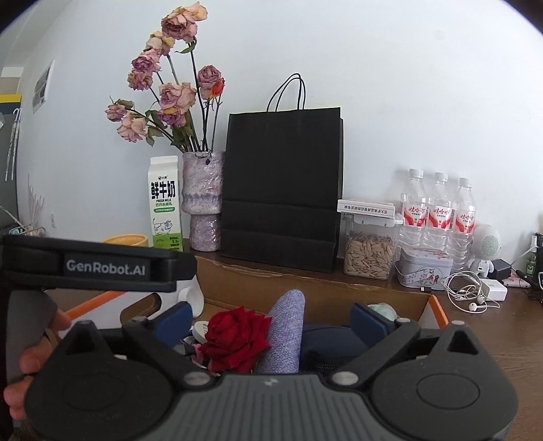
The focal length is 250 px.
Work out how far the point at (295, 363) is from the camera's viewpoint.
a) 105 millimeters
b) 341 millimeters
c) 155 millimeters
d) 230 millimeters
c
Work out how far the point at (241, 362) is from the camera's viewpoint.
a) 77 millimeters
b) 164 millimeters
b
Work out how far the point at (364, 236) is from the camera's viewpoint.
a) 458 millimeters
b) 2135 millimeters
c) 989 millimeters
a
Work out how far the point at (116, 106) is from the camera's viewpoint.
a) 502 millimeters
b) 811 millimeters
a
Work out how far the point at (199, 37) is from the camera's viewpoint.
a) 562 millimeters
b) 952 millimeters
a
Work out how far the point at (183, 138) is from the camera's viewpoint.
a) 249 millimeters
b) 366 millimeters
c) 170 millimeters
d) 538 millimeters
d
